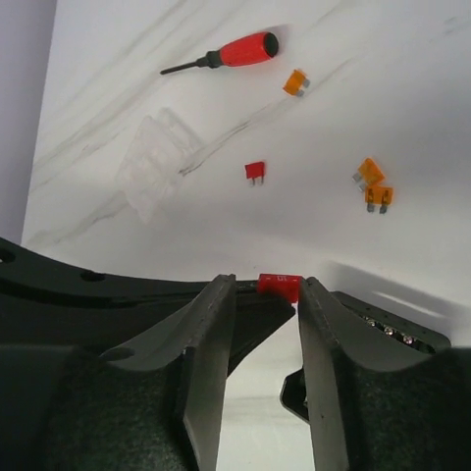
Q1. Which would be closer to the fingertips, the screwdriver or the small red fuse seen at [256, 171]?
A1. the small red fuse

